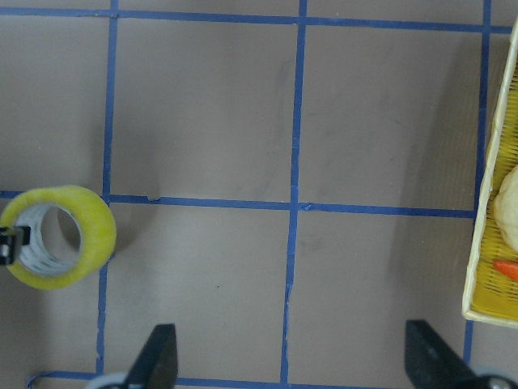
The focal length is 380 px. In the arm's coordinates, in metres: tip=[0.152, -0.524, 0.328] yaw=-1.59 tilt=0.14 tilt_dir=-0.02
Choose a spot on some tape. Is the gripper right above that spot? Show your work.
Tape: at (38, 269)
Going straight down, the gripper lands at: (272, 249)
Gap right in the image ≈ -0.262 m
Gap up in the image ≈ -0.008 m
Image right, in the arm's axes = (cos(yaw), sin(yaw)) = (cos(-1.59), sin(-1.59)) = (-0.019, -1.000)
Image up, in the arm's axes = (-sin(yaw), cos(yaw)) = (1.000, -0.019)
Move = gap right · image right + gap up · image up = -0.262 · (-0.019, -1.000) + (-0.008) · (1.000, -0.019) = (-0.003, 0.262) m
New position = tip + move = (0.152, -0.524) + (-0.003, 0.262) = (0.149, -0.262) m
Distance to move = √((-0.003)² + 0.262²) = 0.262 m
Lined up (within 0.02 m)? 0.262 ≥ 0.02, so no
